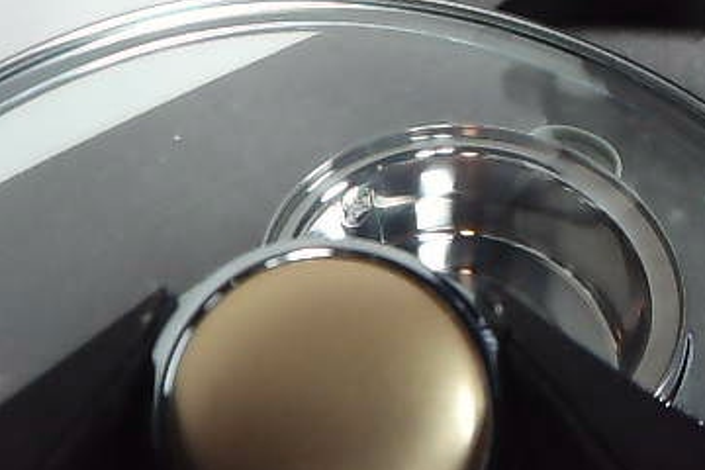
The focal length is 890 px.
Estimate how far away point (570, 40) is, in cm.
19.5
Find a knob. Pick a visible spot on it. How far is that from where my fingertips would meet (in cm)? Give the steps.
Where the fingertips would meet: at (325, 315), depth ≈ 13.3 cm
Knob: at (331, 410), depth ≈ 9.6 cm
Forward = object depth − fingertip depth = 9.6 − 13.3 = -3.7 cm
Right of the fingertips ≈ 0.1 cm
Down from the fingertips ≈ 0.3 cm
Straight-line distance = √(forward² + right² + down²) = √((-3.7)² + 0.1² + 0.3²) = 3.7 cm
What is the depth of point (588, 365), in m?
0.10
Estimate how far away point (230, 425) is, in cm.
9.5
